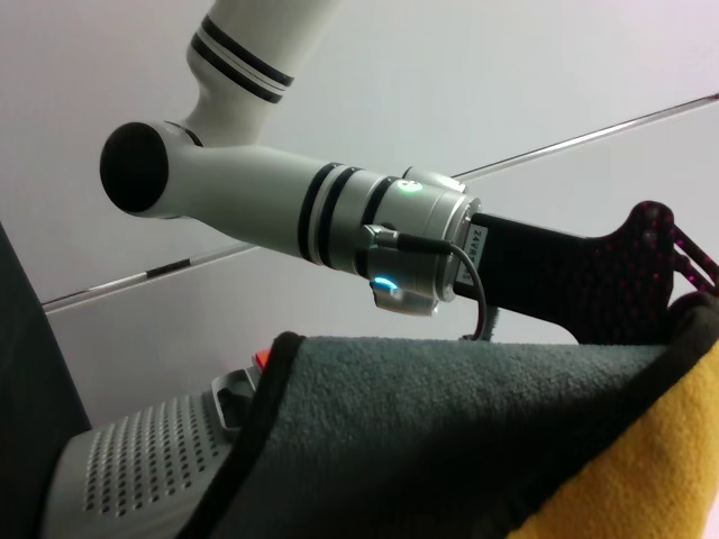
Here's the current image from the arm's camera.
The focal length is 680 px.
<question>Report the depth value at the storage box near (145, 466). Answer in cm.</question>
<answer>46.0 cm</answer>
<question>quick q: the spot at (300, 152) farther from cam than the spot at (216, 218)? Return a boolean.</question>
<answer>true</answer>
<question>Compute the depth difference, the spot at (27, 23) minus the spot at (1, 431). Answer in cm.</question>
<answer>12.7 cm</answer>
<question>Range to the spot at (53, 211)? Answer in cm.</question>
<answer>60.8 cm</answer>
<question>depth from camera for the spot at (570, 262)
Answer in cm.</question>
<answer>31.9 cm</answer>
<question>Quick one: depth of the spot at (229, 16)? Answer in cm.</question>
<answer>37.8 cm</answer>
<question>If you measured straight from the storage box near (145, 466) to the spot at (27, 23) with a ruler, what would you get? Answer in cm.</question>
<answer>37.5 cm</answer>
